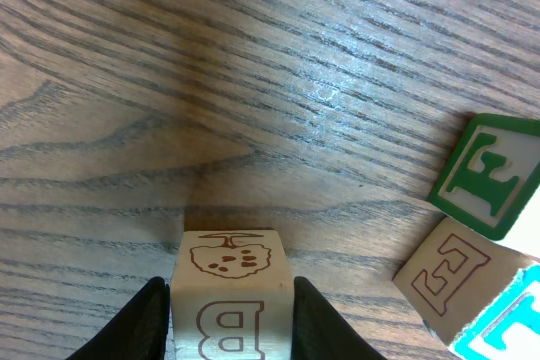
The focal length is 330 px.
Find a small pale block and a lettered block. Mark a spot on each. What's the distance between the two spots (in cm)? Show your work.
Small pale block: at (487, 189), depth: about 8.1 cm
Lettered block: at (232, 283), depth: about 8.3 cm
Difference in the image plane: about 6.9 cm
Depth difference = 8.3 - 8.1 = 0.2 cm
Total distance = sqrt(difference in the image plane^2 + depth difference^2) = sqrt(6.9^2 + 0.2^2) = 6.9 cm
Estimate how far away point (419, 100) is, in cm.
9.5
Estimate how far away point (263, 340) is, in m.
0.084
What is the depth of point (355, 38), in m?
0.091
